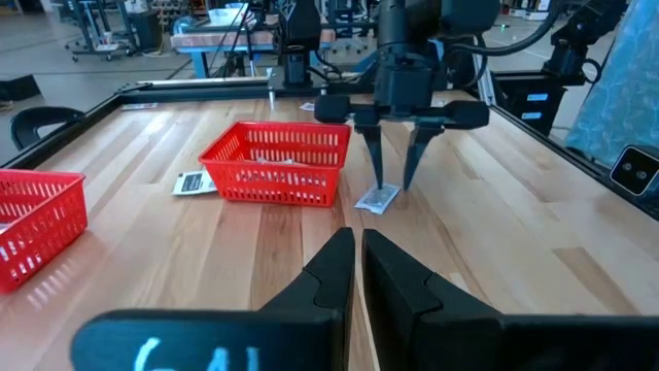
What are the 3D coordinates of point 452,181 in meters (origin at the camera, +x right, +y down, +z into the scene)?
(0.147, -0.008, 0.406)

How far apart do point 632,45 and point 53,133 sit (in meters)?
0.937

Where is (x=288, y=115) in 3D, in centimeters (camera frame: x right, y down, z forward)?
(-8.0, -13.4, 61.8)

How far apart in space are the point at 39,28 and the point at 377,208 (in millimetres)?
5576

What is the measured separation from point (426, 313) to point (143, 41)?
422.6 centimetres

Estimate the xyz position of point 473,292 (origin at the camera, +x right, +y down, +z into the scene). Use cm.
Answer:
(11.1, 8.1, 26.0)

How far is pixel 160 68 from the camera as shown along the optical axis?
3.035m

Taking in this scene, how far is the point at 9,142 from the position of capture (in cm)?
56.8

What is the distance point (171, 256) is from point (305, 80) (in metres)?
0.507

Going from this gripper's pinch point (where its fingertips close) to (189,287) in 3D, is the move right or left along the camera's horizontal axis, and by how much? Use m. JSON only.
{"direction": "left", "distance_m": 0.126}

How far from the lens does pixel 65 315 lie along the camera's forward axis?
0.824 feet

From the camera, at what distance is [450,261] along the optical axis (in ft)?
0.951

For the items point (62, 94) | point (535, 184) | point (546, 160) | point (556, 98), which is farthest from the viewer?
point (62, 94)

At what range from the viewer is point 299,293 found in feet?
0.208

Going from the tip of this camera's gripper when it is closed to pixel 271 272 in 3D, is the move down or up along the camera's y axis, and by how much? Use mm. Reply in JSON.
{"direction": "down", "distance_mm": 52}

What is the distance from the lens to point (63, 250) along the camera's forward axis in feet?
1.029

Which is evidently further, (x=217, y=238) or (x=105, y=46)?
(x=105, y=46)

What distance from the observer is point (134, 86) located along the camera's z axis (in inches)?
29.81

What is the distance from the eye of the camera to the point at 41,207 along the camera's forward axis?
28.3cm

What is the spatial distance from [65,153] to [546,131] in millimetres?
977

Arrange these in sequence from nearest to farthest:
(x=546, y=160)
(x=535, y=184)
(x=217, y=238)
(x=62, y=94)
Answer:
(x=217, y=238)
(x=535, y=184)
(x=546, y=160)
(x=62, y=94)

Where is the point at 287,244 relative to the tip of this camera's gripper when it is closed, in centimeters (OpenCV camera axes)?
(-5.2, 3.4, 20.4)

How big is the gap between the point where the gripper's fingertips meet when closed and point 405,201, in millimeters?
272

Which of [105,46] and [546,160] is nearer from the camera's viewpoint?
[546,160]

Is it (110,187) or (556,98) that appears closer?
(110,187)

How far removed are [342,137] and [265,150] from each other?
10.6cm

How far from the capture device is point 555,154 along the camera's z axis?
46.2cm
